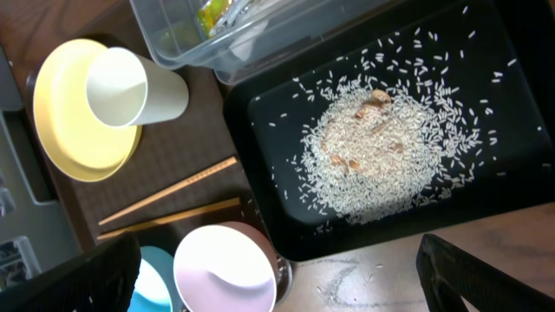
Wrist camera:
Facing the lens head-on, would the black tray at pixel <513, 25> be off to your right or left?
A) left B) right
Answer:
A) left
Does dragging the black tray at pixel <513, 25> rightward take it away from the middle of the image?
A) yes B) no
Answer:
A) yes
